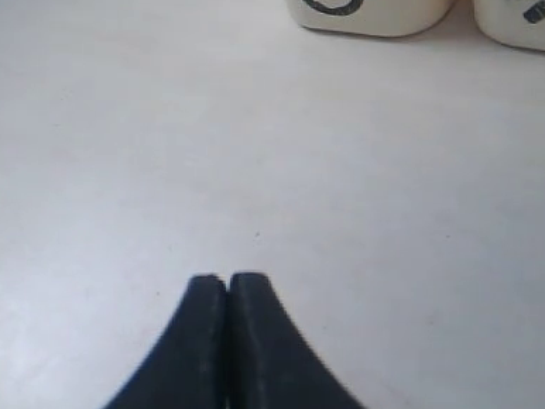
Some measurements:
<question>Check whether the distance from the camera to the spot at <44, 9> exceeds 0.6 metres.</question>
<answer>Yep.</answer>
